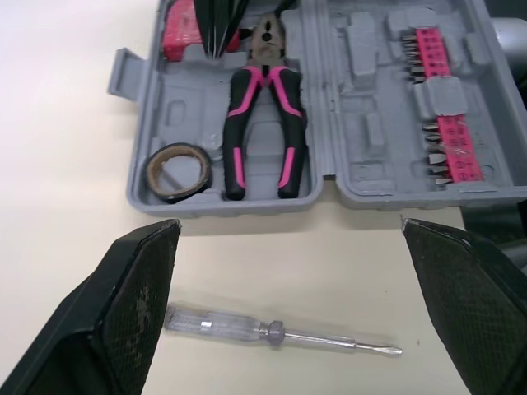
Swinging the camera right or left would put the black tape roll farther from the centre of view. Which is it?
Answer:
Right
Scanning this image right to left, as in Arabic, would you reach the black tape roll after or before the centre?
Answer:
After
